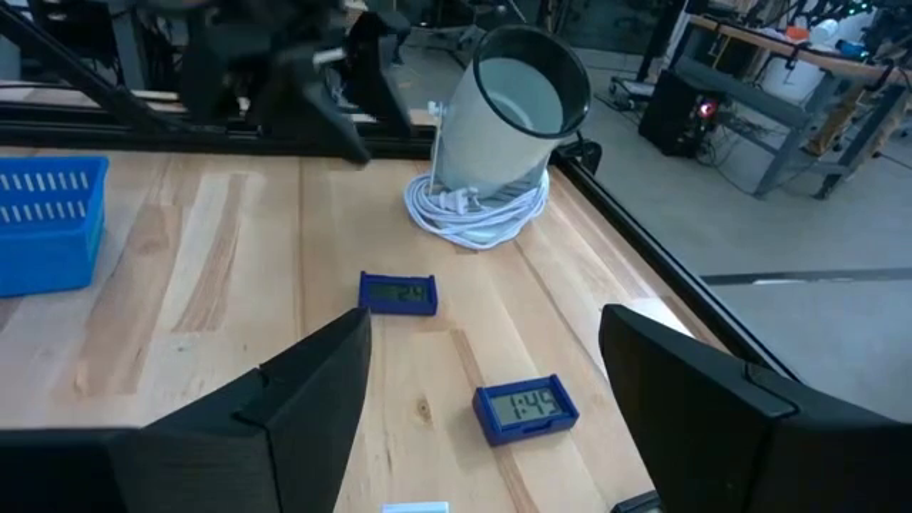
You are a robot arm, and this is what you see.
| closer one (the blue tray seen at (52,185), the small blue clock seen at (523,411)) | the small blue clock |
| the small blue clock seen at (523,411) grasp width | 4 centimetres |
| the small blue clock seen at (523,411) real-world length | 6 centimetres |
